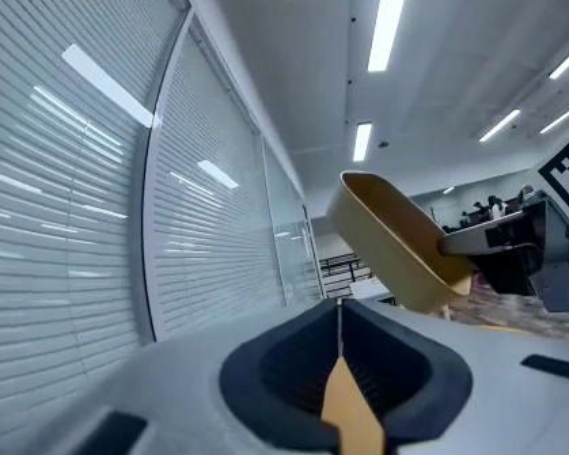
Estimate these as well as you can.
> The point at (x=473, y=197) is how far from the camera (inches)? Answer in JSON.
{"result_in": 164.0}
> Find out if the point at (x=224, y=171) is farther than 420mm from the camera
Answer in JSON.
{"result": true}
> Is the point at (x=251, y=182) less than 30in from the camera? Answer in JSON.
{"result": false}
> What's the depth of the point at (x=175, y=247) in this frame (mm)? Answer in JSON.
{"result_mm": 588}
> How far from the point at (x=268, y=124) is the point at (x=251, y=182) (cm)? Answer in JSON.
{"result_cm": 103.9}
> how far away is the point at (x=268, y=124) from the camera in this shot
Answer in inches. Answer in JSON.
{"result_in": 79.5}
